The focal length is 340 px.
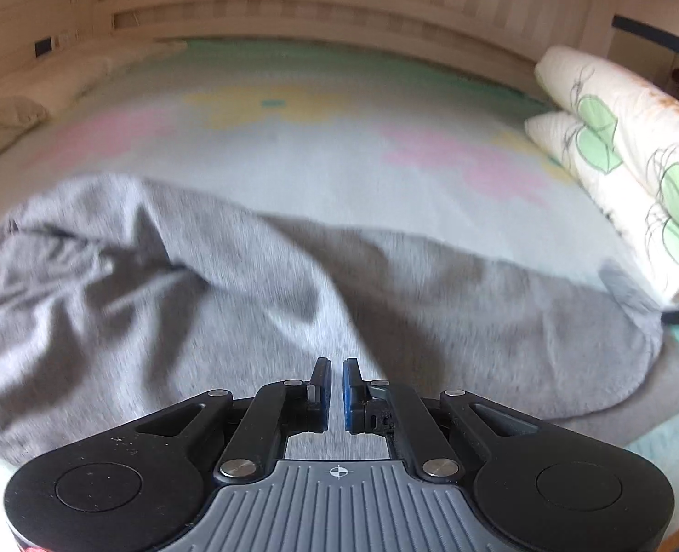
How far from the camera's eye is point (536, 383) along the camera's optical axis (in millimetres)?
227

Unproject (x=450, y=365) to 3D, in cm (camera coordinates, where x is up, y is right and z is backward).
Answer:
(-6.4, 8.0, -23.1)

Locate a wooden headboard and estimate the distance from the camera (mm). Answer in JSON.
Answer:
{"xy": [344, 14], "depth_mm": 936}

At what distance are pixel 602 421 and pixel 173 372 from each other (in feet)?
1.096

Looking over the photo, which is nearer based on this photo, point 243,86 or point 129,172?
point 129,172

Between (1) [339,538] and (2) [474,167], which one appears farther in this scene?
(2) [474,167]

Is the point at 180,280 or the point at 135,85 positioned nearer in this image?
the point at 180,280

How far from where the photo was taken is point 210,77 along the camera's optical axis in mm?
694

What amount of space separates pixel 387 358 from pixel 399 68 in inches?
40.58

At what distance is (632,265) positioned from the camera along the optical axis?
394 millimetres

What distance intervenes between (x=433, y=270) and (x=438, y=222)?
9.5 cm

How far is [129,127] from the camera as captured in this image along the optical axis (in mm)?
479

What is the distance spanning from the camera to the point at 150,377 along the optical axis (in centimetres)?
18.2

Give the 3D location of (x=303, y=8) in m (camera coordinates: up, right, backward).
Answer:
(0.926, -0.121, -0.915)

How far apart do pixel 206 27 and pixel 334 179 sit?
1.041 meters

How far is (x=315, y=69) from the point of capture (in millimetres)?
803

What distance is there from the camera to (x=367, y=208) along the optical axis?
1.207ft

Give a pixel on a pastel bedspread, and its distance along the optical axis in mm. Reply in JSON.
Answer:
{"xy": [325, 151], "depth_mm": 458}

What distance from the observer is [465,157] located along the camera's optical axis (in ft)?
1.723
